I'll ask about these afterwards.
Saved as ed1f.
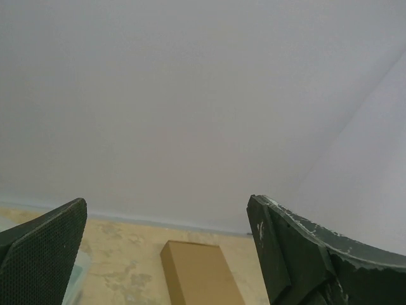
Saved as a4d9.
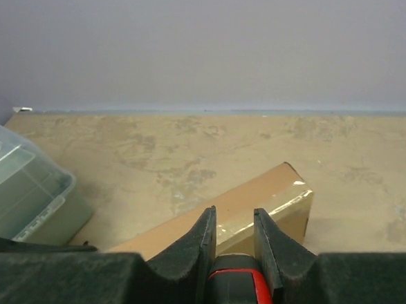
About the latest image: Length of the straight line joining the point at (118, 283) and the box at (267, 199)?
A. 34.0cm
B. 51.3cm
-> A.
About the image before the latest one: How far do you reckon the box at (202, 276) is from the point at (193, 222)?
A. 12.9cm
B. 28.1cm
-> B.
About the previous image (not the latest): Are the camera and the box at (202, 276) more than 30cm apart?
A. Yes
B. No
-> A.
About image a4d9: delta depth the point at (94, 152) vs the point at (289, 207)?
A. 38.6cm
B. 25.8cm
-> A.
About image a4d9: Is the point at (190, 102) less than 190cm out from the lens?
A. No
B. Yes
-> B.
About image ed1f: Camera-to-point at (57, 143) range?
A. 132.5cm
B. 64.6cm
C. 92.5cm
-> B.
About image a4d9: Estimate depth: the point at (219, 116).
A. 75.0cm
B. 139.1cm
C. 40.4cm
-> A.
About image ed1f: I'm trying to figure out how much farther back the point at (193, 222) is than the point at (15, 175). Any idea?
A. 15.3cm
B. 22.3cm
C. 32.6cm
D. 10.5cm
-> C.
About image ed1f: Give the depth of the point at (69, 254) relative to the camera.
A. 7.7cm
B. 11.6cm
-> B.
